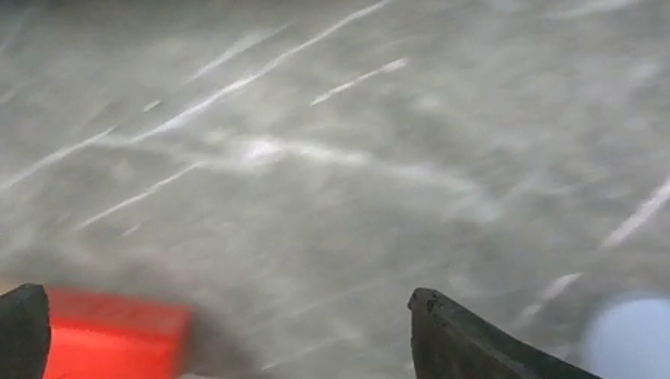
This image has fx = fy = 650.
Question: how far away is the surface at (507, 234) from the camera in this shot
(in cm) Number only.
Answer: 24.9

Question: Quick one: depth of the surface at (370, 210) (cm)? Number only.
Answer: 25.0

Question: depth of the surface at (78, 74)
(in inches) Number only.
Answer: 10.1

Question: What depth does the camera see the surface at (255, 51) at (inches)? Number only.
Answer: 10.0

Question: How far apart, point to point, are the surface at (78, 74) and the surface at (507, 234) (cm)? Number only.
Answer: 17.9

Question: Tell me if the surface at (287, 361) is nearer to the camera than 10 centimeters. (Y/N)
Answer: N

